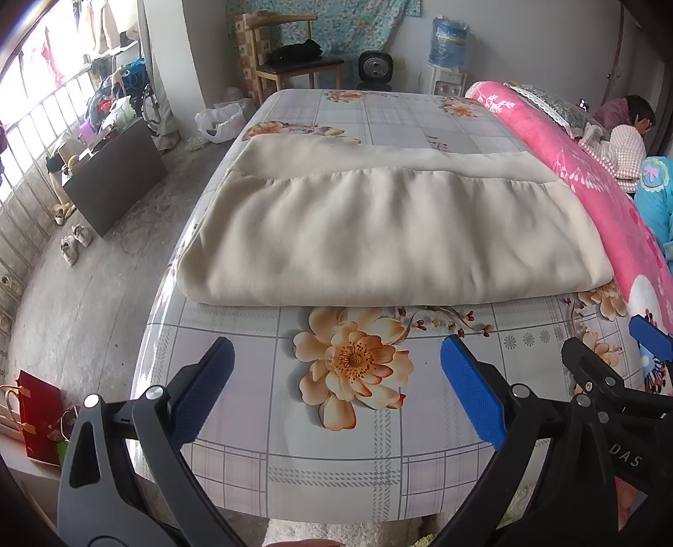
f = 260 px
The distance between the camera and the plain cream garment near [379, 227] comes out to twenty-three centimetres.
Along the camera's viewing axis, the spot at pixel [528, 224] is twenty-four centimetres out.
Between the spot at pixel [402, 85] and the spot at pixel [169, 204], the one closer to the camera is the spot at pixel [169, 204].
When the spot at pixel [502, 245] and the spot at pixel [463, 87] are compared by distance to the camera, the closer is the spot at pixel [502, 245].
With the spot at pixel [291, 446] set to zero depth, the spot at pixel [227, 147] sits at one hundred fourteen centimetres.
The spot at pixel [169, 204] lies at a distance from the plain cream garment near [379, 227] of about one hundred twenty-two centimetres.
